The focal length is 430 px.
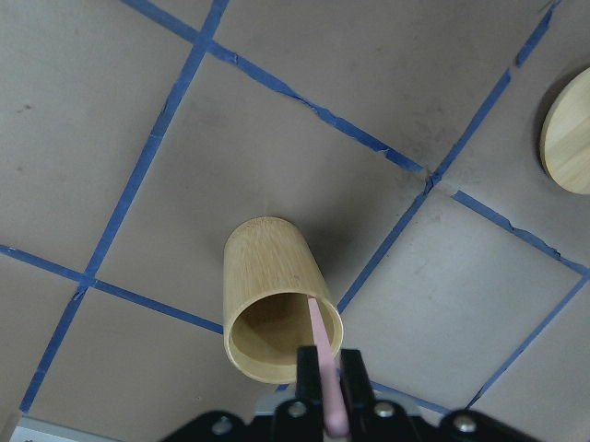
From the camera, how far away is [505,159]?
1.327 ft

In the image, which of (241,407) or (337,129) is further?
(241,407)

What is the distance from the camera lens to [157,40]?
0.320 meters

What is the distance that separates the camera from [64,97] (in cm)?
32.8

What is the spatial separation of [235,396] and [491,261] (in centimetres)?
31.9

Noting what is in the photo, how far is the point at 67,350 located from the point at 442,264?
390 mm

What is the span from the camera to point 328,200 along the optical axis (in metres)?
0.396

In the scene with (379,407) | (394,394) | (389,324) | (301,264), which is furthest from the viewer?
(394,394)

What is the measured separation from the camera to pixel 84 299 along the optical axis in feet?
1.326

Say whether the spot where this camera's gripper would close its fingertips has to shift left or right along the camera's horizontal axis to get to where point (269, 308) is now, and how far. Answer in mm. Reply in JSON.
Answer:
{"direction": "left", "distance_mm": 39}

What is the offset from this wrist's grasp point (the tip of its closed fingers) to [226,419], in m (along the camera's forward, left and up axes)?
(-0.054, 0.029, 0.010)

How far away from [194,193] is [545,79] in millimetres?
326

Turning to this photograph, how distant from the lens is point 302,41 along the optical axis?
1.098 ft

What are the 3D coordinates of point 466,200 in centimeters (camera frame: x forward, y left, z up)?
(41.7, -16.3, 1.8)

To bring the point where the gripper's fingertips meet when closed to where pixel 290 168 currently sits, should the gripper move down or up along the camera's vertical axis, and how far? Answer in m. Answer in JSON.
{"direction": "up", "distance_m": 0.104}

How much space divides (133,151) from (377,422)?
31.0 centimetres

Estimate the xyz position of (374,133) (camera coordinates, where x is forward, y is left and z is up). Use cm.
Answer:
(37.5, -6.6, 7.5)

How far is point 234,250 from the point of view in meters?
0.366

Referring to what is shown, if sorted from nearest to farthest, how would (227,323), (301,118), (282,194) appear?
1. (227,323)
2. (301,118)
3. (282,194)

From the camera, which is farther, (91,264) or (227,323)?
(91,264)

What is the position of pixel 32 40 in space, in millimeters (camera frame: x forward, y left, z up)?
(309, 195, 130)

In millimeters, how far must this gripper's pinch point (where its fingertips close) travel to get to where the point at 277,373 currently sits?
168

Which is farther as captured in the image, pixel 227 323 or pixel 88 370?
pixel 88 370

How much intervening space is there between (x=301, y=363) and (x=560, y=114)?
1.189 ft

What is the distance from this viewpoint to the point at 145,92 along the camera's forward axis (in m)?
0.334

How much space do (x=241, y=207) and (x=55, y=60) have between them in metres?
0.183

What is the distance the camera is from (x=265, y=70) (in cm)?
34.0
